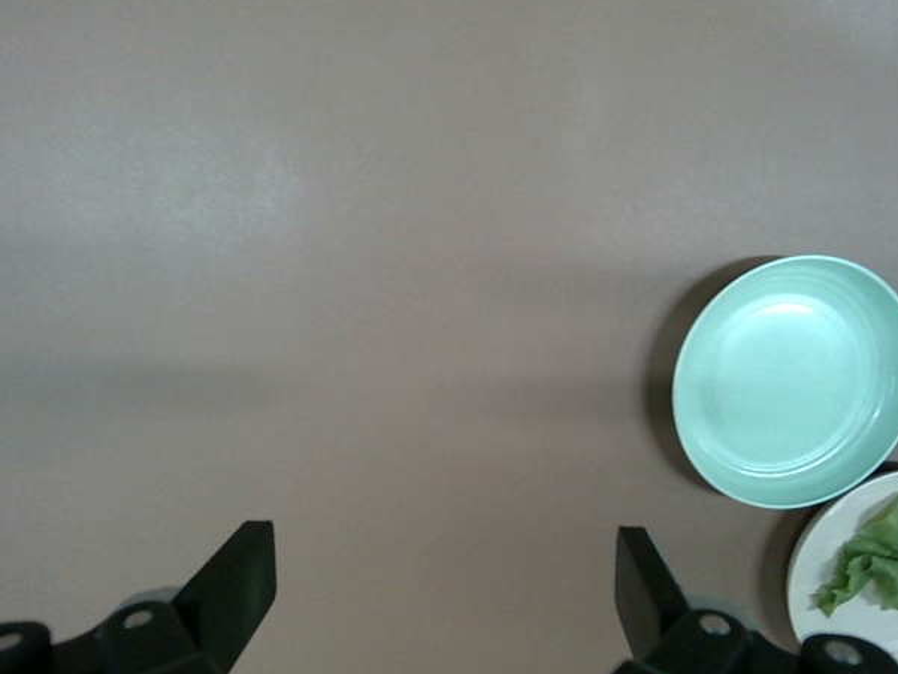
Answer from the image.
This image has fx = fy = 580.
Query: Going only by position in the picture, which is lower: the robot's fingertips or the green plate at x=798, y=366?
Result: The robot's fingertips are lower in the picture.
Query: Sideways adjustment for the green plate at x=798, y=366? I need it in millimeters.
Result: My estimate is 259 millimeters right.
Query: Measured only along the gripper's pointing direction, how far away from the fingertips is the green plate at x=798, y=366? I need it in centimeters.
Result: 29.4 centimeters.
